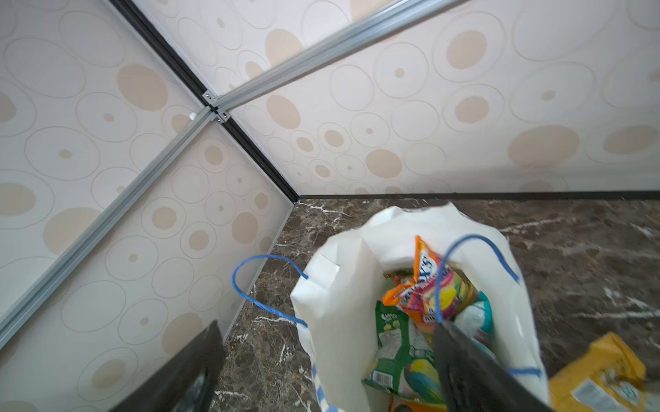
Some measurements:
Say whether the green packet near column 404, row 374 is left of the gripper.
No.

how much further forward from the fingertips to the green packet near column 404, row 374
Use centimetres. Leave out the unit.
15.8

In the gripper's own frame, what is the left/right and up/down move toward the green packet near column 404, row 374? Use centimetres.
12.0 right; 30.6 down

